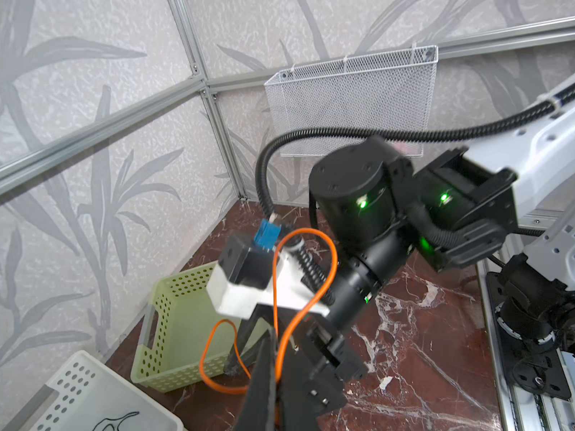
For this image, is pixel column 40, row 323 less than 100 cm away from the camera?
yes
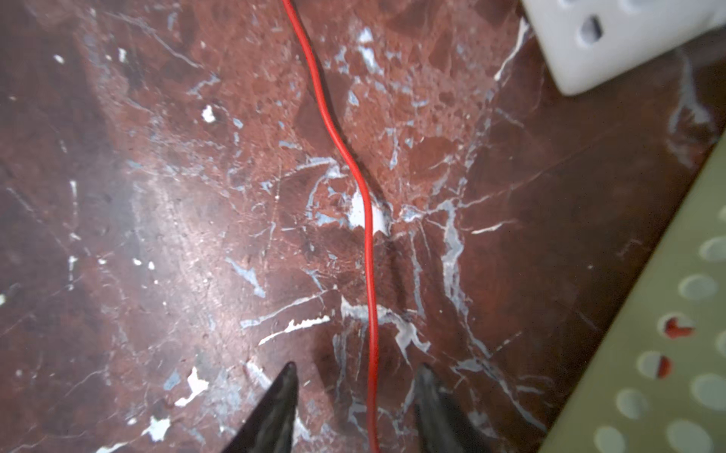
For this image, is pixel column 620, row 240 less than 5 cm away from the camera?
no
